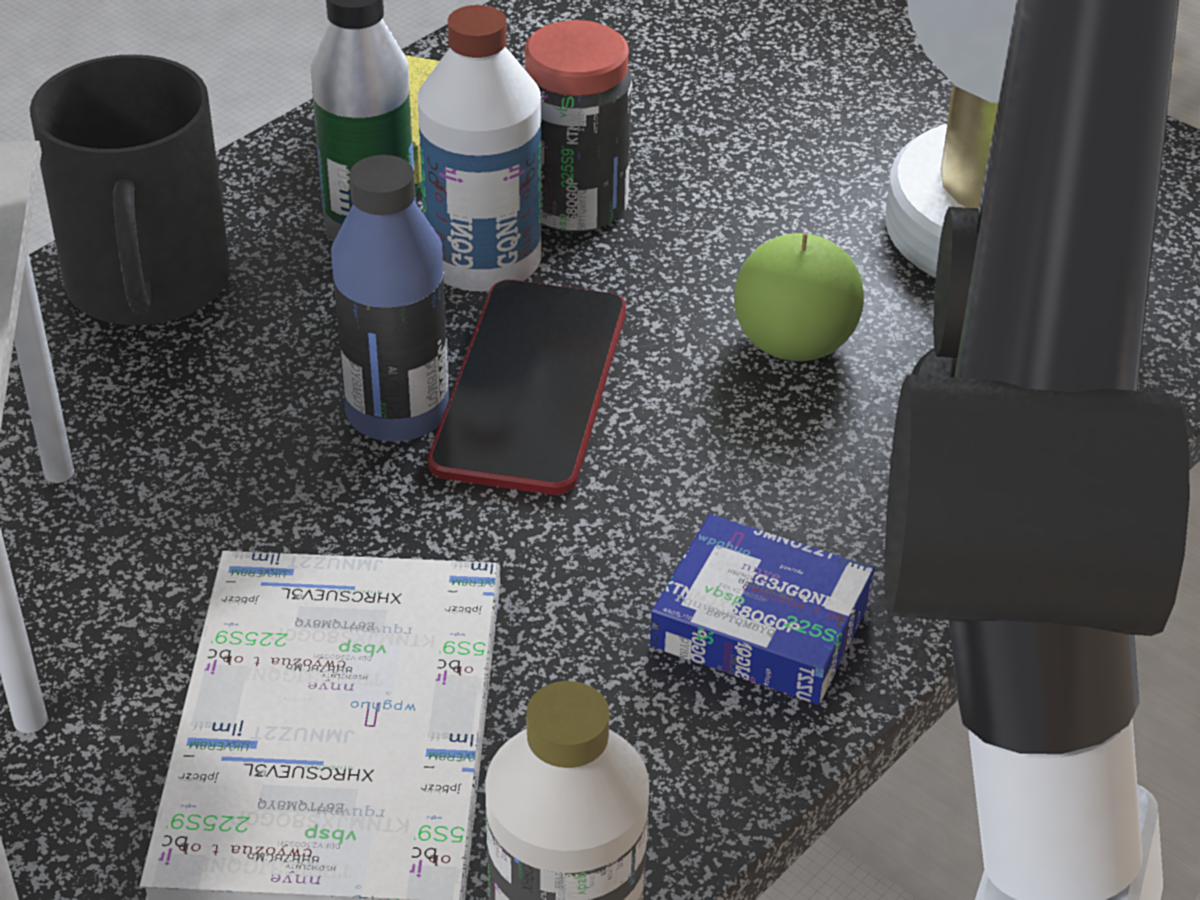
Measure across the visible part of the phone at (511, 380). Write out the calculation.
Real span: about 7.7 cm
Edges: (461, 366), (598, 406)
Span in the image = sqrt((598 - 461)^2 + (406 - 366)^2) = 143 px
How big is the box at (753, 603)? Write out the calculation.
Real span: about 8.5 cm
Edges: (673, 575), (851, 637)
Span in the image = sqrt((851 - 673)^2 + (637 - 575)^2) = 188 px
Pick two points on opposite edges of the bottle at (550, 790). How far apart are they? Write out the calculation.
Real span: about 6.0 cm
Edges: (486, 790), (648, 790)
Span in the image = 648 - 486 = 162 px
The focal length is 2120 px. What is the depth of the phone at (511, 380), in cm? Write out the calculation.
Distance from the camera = focal length * real span / span in the image = 2120 * 7.7 / 143 = 114.2 cm
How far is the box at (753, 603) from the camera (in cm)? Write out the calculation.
Distance from the camera = focal length * real span / span in the image = 2120 * 8.5 / 188 = 95.9 cm
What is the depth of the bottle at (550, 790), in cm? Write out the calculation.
Distance from the camera = focal length * real span / span in the image = 2120 * 6.0 / 162 = 78.5 cm
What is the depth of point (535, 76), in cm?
113.6
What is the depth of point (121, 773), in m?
0.91
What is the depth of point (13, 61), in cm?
290.6
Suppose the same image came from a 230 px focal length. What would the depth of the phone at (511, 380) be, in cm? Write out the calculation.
Distance from the camera = focal length * real span / span in the image = 230 * 7.7 / 143 = 12.4 cm
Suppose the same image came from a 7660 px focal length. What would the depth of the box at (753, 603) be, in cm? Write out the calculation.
Distance from the camera = focal length * real span / span in the image = 7660 * 8.5 / 188 = 346.3 cm
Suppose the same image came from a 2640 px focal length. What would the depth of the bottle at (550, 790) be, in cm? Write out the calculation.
Distance from the camera = focal length * real span / span in the image = 2640 * 6.0 / 162 = 97.8 cm
